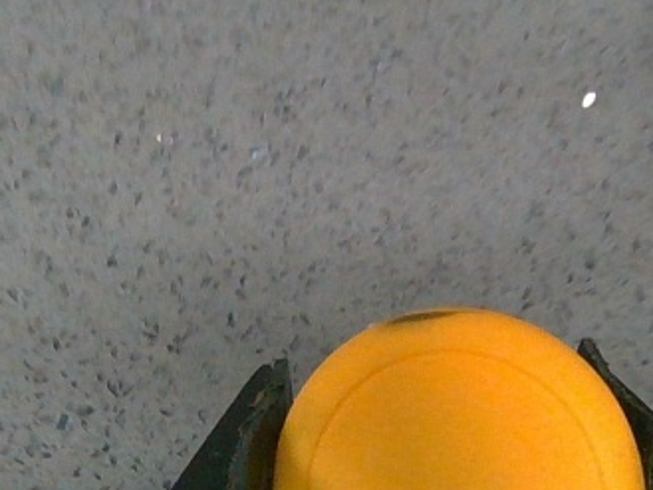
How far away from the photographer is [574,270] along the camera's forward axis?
191 millimetres

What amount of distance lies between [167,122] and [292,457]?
144mm

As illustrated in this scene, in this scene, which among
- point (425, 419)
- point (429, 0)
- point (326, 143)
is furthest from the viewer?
point (429, 0)

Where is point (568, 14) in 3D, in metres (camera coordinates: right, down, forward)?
(0.070, -0.066, 0.223)

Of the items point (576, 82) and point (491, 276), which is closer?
point (491, 276)

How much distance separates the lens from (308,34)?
219 mm

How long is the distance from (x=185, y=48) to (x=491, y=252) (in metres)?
0.100

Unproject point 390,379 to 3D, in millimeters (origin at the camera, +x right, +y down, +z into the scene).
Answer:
(6, 13, 79)

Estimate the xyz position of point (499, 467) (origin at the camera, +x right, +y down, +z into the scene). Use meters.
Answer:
(0.016, 0.021, 0.075)

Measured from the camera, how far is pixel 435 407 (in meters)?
0.078

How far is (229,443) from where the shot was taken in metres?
0.081

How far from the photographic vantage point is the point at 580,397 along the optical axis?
0.255 feet

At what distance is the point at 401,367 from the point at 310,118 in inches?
5.38

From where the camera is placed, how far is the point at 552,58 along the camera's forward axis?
21.7cm

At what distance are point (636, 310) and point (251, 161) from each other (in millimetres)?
101

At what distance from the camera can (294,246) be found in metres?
0.193

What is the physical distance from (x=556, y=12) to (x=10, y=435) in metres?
0.179

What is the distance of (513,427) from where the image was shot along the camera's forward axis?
7.6 centimetres

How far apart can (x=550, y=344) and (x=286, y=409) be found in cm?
2.9

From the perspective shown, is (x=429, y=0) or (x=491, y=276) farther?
(x=429, y=0)

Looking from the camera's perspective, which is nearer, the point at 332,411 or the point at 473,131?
the point at 332,411

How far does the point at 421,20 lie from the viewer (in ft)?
0.727

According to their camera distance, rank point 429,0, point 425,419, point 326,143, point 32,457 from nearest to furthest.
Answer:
point 425,419 → point 32,457 → point 326,143 → point 429,0
